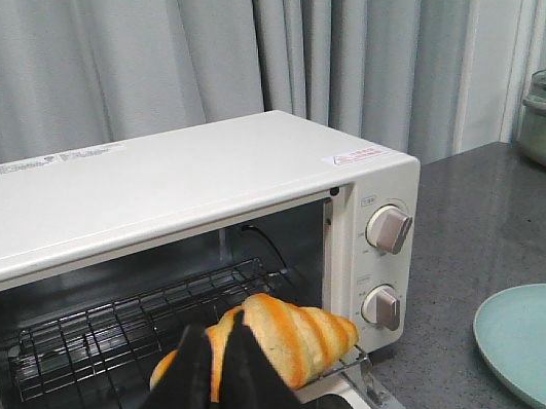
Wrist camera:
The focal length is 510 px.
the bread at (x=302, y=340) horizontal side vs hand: Right.
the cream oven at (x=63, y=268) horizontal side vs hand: Left.
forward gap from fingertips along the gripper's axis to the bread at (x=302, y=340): 19.2 cm.
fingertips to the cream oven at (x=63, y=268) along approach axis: 17.1 cm.
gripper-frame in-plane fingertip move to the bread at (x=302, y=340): Right by 6.0 cm, down by 12.5 cm.
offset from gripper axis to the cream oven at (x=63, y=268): Left by 8.7 cm, down by 6.0 cm.
